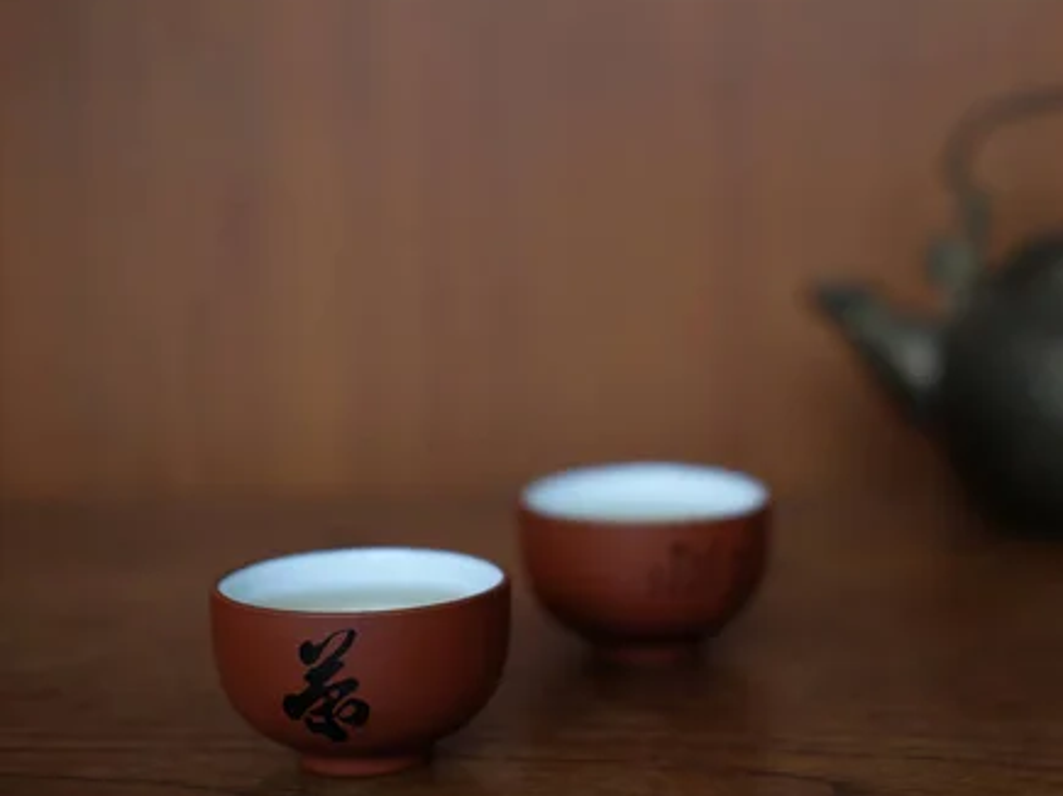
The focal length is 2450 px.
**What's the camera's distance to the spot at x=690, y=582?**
~62.9 centimetres

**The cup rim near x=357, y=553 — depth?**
~60.0 centimetres

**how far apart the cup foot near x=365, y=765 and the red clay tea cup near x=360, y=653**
~3.3 centimetres

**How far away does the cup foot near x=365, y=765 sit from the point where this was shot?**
~56.1 centimetres

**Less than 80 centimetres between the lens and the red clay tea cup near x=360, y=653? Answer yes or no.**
yes

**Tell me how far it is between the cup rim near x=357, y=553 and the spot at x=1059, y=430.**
~25.5 centimetres

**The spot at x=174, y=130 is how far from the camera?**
~87.3 centimetres

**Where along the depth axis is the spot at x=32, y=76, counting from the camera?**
~86.4 centimetres

